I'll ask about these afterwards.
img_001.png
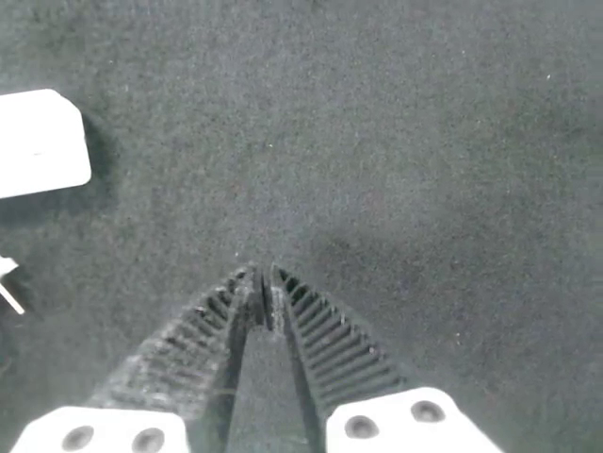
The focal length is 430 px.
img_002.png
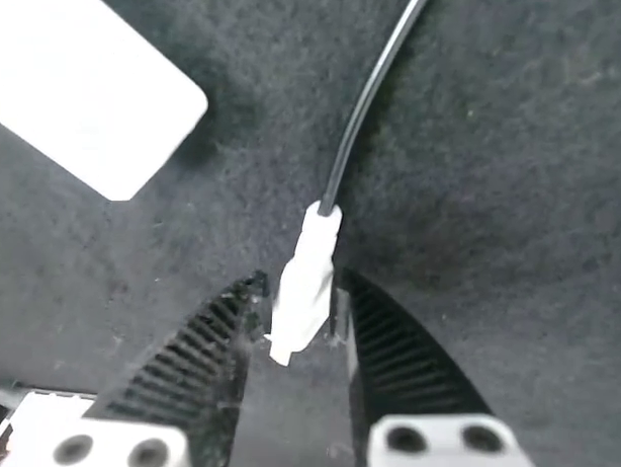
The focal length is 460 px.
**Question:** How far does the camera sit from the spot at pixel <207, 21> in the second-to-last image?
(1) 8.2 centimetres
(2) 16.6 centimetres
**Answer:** 2

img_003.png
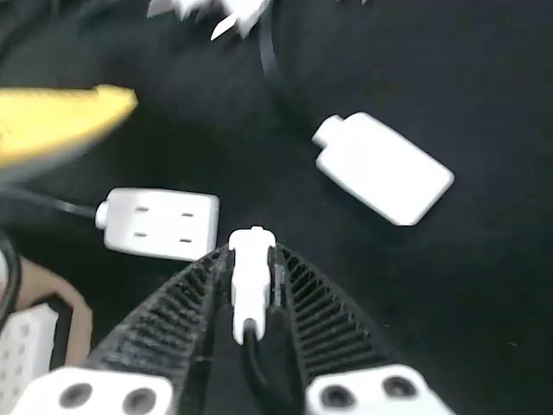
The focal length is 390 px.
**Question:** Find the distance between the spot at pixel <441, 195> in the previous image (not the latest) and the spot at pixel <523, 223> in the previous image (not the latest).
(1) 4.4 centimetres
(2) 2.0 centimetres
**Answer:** 2

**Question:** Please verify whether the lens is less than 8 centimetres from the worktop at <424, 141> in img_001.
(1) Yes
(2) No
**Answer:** 2

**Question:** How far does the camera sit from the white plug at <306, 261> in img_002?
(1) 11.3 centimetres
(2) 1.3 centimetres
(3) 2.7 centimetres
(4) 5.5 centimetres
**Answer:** 1

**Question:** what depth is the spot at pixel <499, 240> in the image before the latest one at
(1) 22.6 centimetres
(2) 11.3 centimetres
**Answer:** 2

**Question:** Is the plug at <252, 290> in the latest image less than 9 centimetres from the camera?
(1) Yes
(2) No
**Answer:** 2

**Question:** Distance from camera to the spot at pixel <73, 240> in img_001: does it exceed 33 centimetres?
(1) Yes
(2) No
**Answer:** 2

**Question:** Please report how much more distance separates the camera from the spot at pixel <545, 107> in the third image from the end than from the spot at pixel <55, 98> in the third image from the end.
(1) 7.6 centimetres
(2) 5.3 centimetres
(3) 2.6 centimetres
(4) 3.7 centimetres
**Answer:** 3

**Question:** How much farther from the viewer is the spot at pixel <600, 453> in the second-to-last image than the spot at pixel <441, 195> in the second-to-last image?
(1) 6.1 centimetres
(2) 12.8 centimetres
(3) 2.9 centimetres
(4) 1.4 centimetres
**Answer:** 1

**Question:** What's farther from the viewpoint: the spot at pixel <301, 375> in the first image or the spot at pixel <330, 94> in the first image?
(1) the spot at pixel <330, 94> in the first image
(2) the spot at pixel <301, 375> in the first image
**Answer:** 1

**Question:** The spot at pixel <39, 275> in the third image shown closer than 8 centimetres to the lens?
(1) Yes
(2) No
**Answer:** 2

